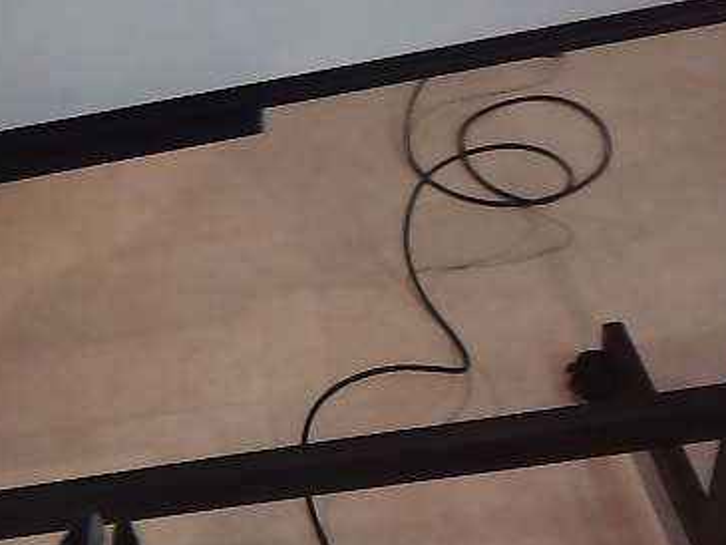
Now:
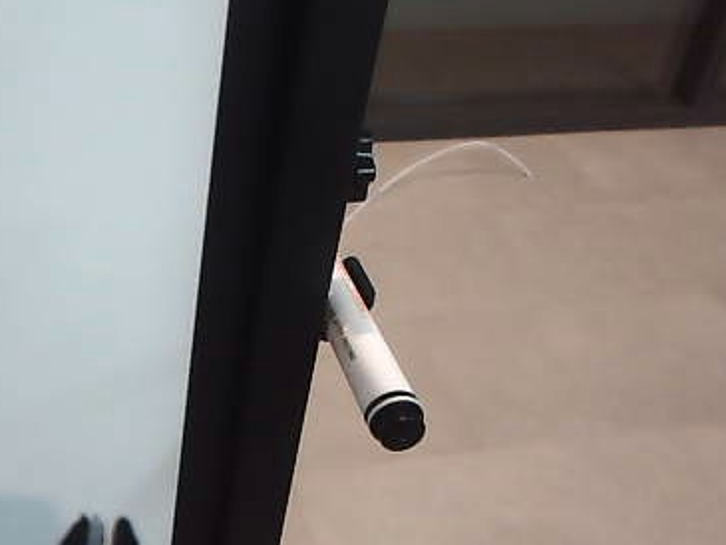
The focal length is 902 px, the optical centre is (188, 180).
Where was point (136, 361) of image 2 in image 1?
out of view
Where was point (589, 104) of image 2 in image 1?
out of view
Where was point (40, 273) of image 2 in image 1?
out of view
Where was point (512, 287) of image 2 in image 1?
out of view
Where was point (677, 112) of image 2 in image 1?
out of view
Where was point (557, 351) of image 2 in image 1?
out of view
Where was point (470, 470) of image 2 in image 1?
out of view
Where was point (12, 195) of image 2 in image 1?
out of view
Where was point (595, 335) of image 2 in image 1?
out of view
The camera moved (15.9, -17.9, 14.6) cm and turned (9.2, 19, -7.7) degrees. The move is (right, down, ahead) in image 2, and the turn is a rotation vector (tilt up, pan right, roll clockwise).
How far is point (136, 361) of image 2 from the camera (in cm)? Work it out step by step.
Match in image 1: out of view, so can't triangulate
Depth by eye ≈ 28.2 cm
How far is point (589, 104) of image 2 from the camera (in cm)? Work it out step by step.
Match in image 1: out of view, so can't triangulate
Depth by eye ≈ 205.5 cm
